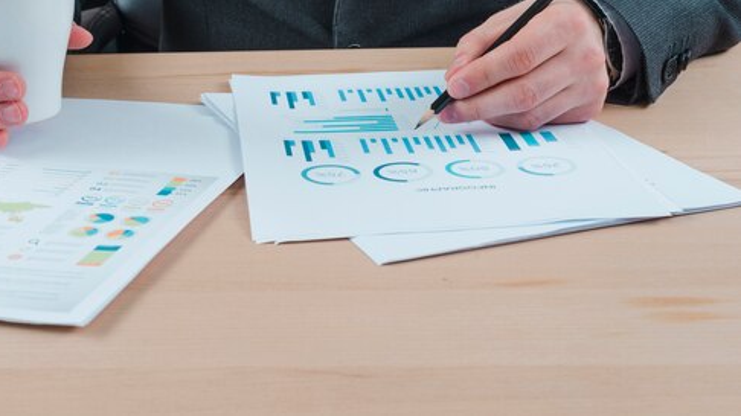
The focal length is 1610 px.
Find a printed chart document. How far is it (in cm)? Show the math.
Position in the image: (409, 169)
Opposite edges: (241, 142), (668, 206)
Apparent size = √((668 − 241)² + (206 − 142)²) = 432 px
Actual size ≈ 27.0 cm
Distance from the camera = focal length × actual size / apparent size = 1610 × 27.0 / 432 = 100.6 cm
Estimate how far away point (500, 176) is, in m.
0.990
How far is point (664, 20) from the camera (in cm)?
117.2
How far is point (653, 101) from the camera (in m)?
1.131
